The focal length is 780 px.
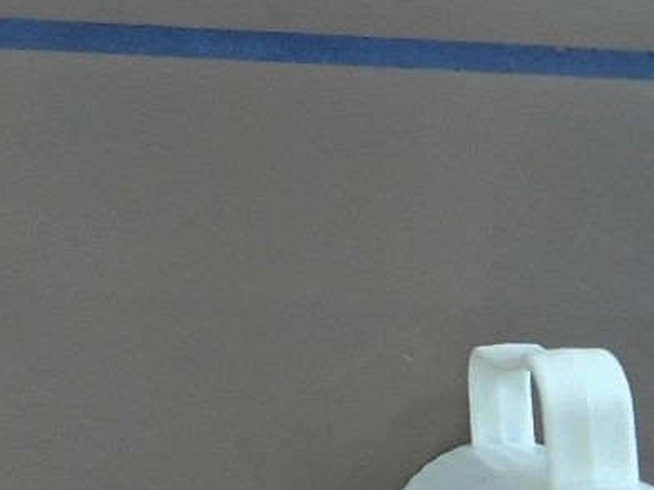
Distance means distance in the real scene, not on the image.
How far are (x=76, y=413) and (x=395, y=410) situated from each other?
99 mm

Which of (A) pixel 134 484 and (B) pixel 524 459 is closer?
(B) pixel 524 459

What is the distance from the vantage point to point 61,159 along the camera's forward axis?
0.811 feet

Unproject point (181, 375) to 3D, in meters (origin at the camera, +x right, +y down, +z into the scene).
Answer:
(-0.045, 0.041, 0.240)

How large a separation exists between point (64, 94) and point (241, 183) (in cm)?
6.2

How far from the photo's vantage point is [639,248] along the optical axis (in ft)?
0.818

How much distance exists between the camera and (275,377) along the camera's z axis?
0.791 feet

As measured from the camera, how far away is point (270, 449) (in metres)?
0.238

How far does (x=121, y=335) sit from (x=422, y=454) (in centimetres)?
10.1

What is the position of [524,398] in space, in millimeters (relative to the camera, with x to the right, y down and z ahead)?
(60, 47, 234)

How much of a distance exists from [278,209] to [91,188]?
59mm

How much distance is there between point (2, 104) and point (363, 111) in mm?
114

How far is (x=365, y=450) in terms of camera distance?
23.9 centimetres

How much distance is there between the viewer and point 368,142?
9.87 inches

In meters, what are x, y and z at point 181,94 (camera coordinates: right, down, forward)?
(-0.046, -0.048, 0.251)

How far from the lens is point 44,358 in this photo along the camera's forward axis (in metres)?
0.240

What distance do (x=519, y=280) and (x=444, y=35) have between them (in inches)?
3.24

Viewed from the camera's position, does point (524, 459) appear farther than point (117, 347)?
No

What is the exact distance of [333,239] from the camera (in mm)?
247

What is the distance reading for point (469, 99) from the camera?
254 millimetres

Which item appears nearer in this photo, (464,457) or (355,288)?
(464,457)
